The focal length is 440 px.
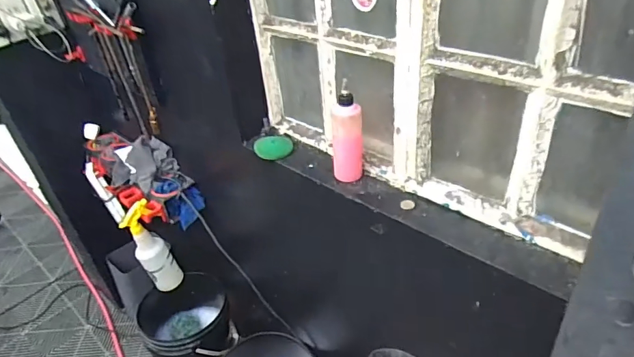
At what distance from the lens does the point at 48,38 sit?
1.23 m

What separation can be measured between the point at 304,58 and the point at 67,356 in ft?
5.69

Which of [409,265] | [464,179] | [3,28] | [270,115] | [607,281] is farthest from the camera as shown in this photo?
[3,28]

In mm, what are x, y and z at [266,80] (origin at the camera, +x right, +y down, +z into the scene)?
(-106, -206, 924)

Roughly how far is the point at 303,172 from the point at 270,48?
25.9cm

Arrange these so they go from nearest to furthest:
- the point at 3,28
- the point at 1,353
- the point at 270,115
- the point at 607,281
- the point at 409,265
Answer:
the point at 607,281 < the point at 409,265 < the point at 270,115 < the point at 3,28 < the point at 1,353

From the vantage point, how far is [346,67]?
0.77 m

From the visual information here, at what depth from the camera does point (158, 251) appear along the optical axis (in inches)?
50.80

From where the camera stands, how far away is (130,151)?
124.9 cm

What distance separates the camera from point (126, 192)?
1272 millimetres

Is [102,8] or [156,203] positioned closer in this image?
[102,8]

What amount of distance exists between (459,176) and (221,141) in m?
0.58

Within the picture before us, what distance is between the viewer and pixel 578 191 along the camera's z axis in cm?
58.7

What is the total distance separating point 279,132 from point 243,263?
0.47m

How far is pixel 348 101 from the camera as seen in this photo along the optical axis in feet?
2.45

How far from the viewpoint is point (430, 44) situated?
0.62 m

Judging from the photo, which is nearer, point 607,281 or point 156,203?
point 607,281

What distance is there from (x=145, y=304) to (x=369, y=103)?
1.09 metres

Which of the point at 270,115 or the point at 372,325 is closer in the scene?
the point at 270,115

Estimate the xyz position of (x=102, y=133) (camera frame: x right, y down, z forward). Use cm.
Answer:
(-72.4, -15.2, 147.3)

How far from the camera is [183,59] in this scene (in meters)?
0.95

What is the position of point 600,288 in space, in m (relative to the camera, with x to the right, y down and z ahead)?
(0.114, 0.044, 0.177)

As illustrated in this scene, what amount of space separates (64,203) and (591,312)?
1853 millimetres
